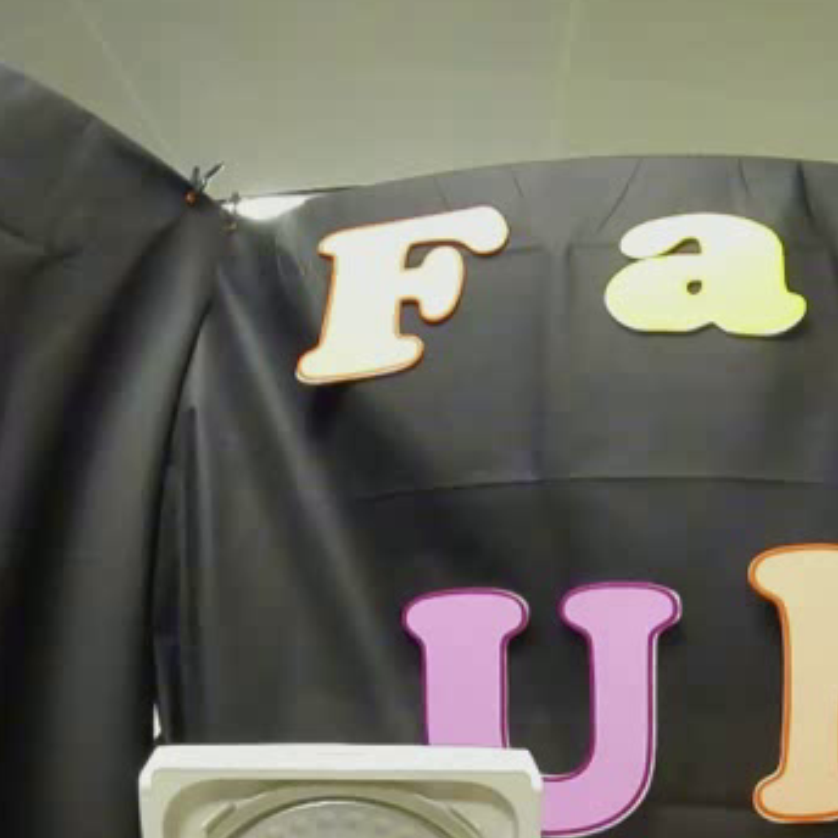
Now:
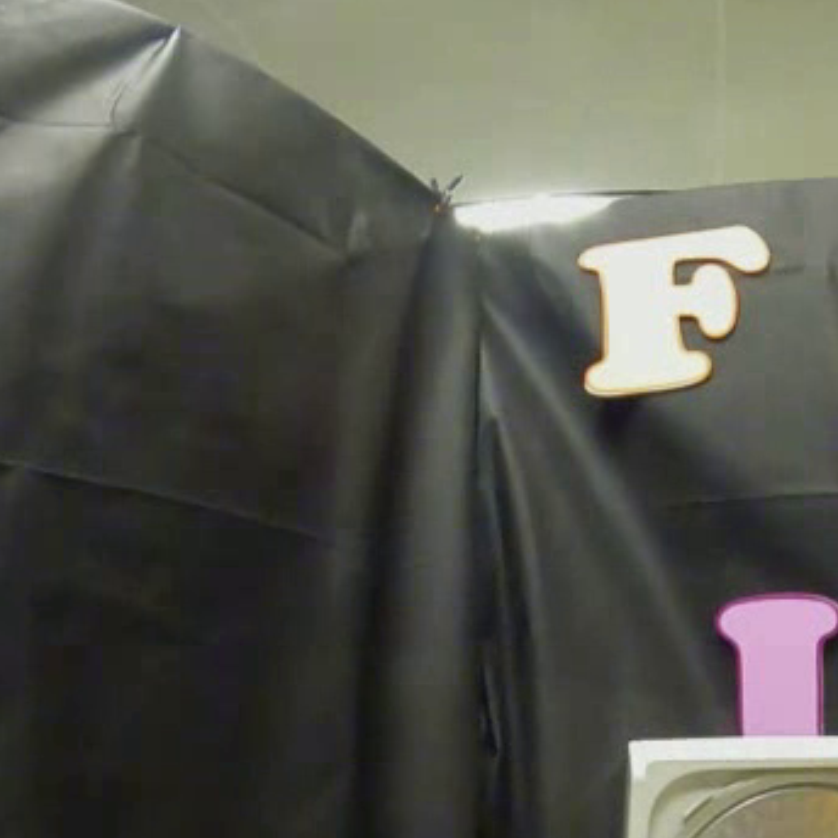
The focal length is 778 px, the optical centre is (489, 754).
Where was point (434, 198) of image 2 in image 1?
[187, 187]
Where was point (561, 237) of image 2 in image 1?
[312, 222]
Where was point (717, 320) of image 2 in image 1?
[438, 303]
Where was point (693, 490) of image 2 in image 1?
[387, 480]
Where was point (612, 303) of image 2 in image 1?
[339, 288]
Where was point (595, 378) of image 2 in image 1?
[307, 366]
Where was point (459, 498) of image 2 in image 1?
[140, 490]
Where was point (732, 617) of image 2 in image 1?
[418, 613]
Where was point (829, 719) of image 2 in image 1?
[510, 723]
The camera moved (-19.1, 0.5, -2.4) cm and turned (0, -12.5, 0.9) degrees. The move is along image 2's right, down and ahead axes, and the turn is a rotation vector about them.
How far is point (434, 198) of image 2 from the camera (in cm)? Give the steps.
Match in image 1: (187, 187)
Lens distortion: too large to triangulate
Depth by eye: about 90.8 cm
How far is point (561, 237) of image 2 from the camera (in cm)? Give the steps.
Match in image 1: (312, 222)
Lens distortion: too large to triangulate
Depth by eye: about 94.7 cm
